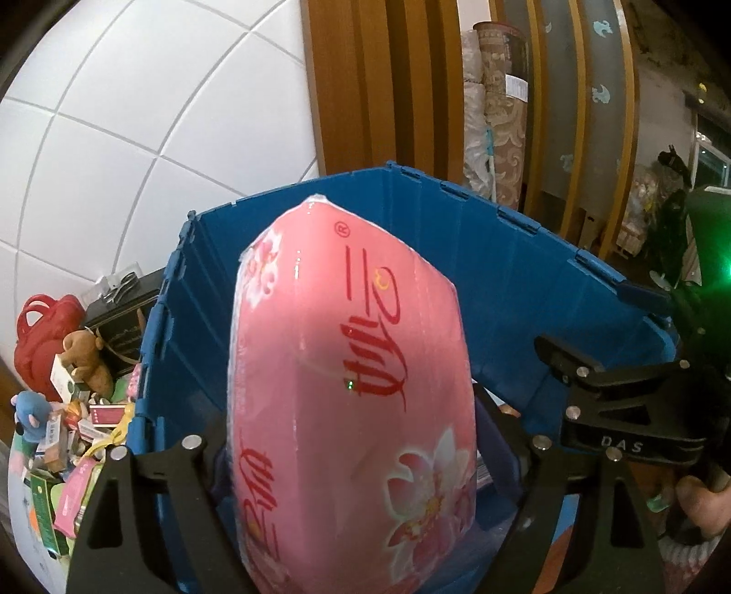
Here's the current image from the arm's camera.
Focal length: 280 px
A string stretched from the spot at pixel x=322, y=416 to the spot at pixel x=528, y=207 would measure 51.8 in.
In camera coordinates, the spot at pixel x=199, y=450 has a depth of 2.6 in.
Going straight from the spot at pixel x=386, y=417 to the spot at pixel x=136, y=314 covers 24.4 in.
